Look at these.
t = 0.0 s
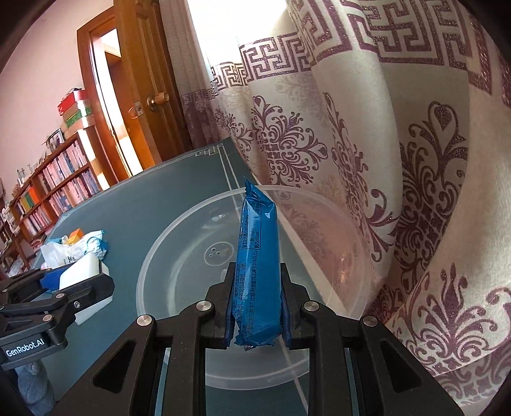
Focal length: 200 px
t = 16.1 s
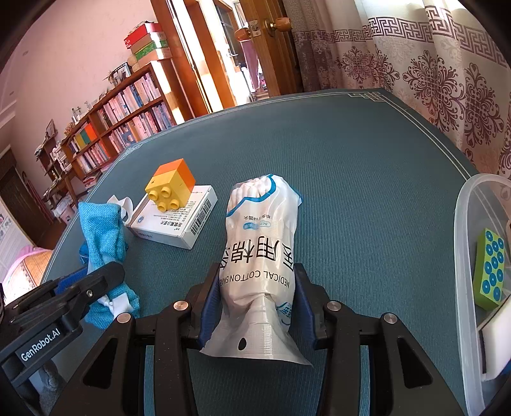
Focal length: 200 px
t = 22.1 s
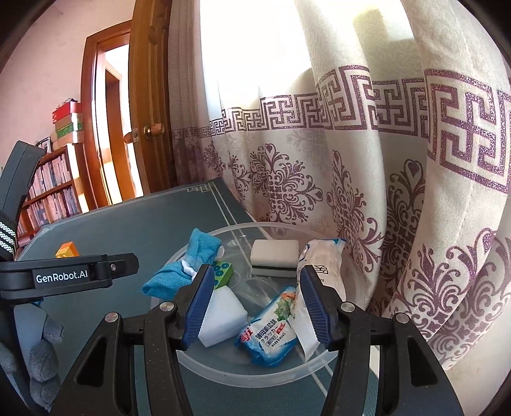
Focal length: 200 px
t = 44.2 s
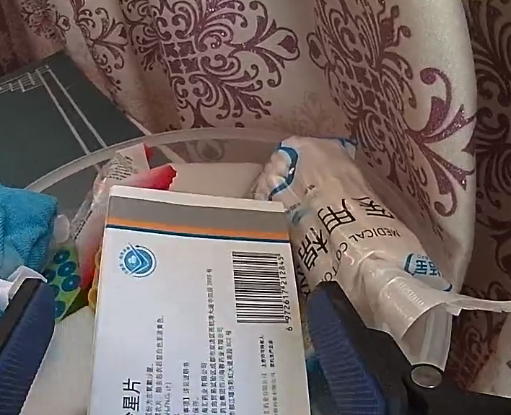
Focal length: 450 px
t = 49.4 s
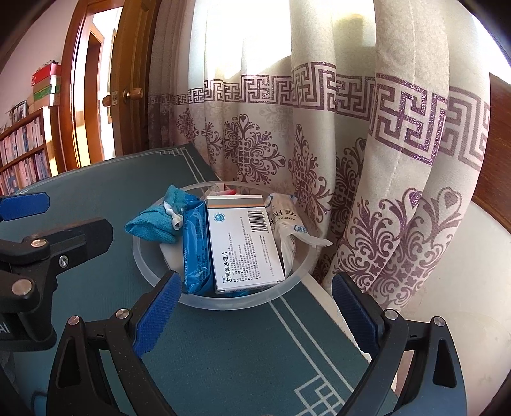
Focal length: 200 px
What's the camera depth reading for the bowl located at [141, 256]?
17.6 centimetres
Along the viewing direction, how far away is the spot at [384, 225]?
13.0 centimetres
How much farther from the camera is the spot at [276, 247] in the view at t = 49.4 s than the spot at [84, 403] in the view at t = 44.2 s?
5.9 centimetres
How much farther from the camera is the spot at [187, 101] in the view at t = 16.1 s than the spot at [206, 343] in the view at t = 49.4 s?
104.5 centimetres
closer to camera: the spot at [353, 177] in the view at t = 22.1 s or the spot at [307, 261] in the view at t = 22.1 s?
the spot at [353, 177] in the view at t = 22.1 s
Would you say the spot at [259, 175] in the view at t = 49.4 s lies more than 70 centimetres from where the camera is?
no
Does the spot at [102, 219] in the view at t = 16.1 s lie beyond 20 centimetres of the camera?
no
